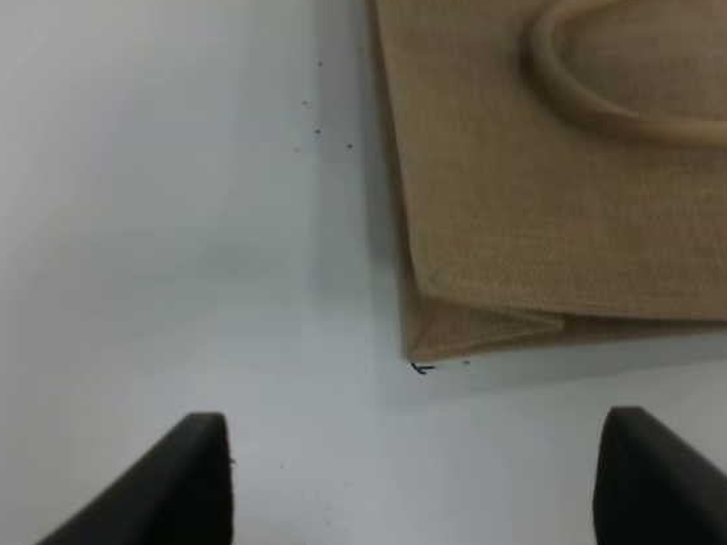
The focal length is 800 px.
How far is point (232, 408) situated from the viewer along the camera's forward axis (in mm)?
409

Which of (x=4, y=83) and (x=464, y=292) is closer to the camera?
(x=464, y=292)

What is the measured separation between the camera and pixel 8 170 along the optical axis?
0.487 metres

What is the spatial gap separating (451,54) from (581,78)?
0.265ft

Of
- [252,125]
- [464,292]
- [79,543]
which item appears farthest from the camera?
[252,125]

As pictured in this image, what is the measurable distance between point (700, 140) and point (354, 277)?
21.2 cm

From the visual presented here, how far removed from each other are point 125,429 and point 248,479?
0.221 feet

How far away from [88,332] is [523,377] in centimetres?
23.1

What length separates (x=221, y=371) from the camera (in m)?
0.420

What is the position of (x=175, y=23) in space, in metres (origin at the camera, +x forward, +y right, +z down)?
(0.554, -0.128, -0.170)

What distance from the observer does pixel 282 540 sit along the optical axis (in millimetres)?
376

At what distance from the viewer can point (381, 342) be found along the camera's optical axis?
42.9cm

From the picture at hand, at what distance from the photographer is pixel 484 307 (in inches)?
15.00

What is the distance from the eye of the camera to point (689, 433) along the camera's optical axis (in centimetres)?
40.3

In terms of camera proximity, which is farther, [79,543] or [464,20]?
[464,20]

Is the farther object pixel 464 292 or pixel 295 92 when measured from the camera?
pixel 295 92

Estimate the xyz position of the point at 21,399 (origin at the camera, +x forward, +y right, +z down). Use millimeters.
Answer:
(412, -172, 64)

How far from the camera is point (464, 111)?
46.2 centimetres

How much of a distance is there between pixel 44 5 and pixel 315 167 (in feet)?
0.768

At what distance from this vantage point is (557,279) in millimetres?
396

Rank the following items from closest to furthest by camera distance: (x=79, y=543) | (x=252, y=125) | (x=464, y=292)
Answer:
(x=79, y=543)
(x=464, y=292)
(x=252, y=125)

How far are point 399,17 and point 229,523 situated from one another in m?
0.430

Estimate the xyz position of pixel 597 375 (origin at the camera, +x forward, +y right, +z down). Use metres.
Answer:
(0.419, 0.123, 0.055)
